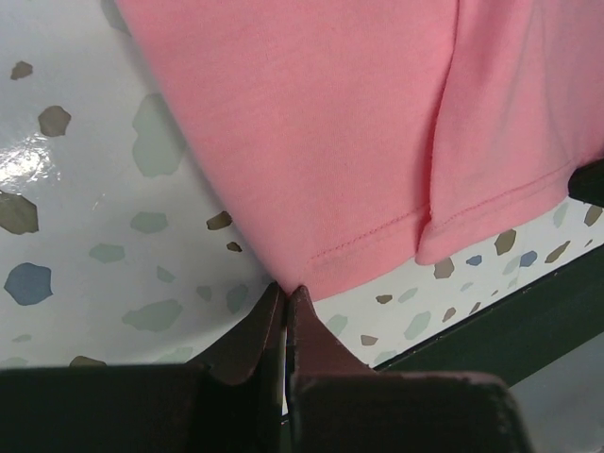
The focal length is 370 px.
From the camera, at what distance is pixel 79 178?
0.10 metres

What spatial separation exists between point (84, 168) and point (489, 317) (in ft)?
0.75

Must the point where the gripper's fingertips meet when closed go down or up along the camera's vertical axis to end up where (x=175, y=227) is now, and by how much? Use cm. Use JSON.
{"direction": "up", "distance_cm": 2.5}

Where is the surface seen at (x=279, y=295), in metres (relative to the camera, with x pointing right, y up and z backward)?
(-0.010, -0.023, -0.126)

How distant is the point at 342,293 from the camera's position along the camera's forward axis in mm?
168

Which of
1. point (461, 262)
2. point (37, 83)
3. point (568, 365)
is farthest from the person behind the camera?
point (568, 365)

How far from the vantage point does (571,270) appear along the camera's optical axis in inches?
9.51

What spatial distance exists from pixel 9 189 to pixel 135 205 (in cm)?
3.1

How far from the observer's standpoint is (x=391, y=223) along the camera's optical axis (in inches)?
5.86

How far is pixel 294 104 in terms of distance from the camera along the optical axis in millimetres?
113

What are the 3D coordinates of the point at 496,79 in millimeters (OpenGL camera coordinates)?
(64, 51, -124)

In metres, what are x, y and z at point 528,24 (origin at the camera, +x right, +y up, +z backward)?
(0.074, 0.069, -0.122)

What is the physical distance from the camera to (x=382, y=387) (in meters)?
0.03

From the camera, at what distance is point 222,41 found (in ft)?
0.32

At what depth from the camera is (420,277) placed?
0.18 m

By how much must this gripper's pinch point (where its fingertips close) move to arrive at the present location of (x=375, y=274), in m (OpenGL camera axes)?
(0.037, 0.005, -0.012)

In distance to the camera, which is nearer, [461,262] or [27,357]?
[27,357]

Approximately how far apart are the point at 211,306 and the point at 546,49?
6.31 inches

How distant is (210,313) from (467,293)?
0.477 feet

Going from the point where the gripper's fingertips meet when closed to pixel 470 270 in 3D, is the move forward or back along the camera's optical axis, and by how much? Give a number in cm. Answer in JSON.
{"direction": "forward", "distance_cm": 5.1}

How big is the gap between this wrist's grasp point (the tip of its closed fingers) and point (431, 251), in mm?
65

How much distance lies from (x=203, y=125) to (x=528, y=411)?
1.326ft

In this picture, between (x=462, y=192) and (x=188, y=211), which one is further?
(x=462, y=192)

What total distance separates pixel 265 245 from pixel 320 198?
0.085ft

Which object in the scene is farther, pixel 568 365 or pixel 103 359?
pixel 568 365

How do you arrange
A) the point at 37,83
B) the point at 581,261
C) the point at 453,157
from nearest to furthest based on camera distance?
the point at 37,83 < the point at 453,157 < the point at 581,261

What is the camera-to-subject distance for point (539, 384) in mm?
328
